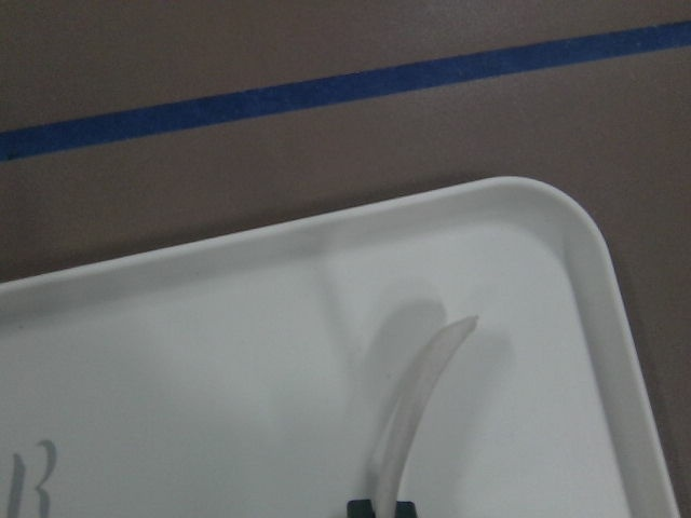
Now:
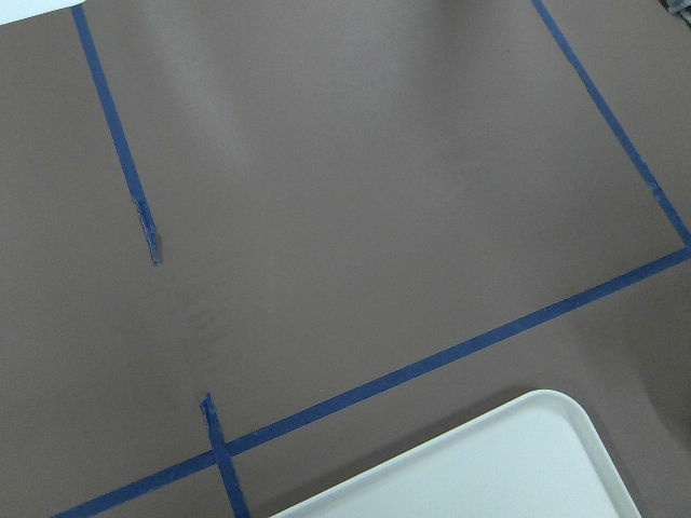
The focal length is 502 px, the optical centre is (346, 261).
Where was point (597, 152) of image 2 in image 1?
out of view
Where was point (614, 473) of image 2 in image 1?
[629, 379]
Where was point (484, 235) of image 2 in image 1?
out of view
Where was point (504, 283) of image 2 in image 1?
out of view
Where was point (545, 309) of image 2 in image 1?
[568, 46]
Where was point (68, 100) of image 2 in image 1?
out of view
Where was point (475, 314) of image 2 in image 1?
[422, 25]
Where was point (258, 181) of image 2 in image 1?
out of view
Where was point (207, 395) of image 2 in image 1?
out of view
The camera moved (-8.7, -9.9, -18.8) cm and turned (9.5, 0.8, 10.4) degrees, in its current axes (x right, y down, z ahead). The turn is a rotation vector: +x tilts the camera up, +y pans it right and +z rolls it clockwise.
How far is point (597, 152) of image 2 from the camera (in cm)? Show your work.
Same point in image 1: out of view, so can't triangulate
Depth by eye ≈ 43.2 cm
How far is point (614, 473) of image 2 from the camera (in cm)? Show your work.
Same point in image 1: (629, 379)
Lens distortion: small
Corrected for the turn = (629, 379) rotated by (-9.5, -0.8, -10.4) degrees = (657, 413)
Parallax in y = 413 - 473 = -60 px
Pixels from centre = 413 - 261 = 152 px
Depth = (focal length × move down - pixels from centre × move ahead) / parallax = (502 × (-9.9) - 152 × (-18.8)) / (-60) = (-4969.8 - (-2857.6)) / (-60) = -2112.2 / (-60) = 35.2 cm
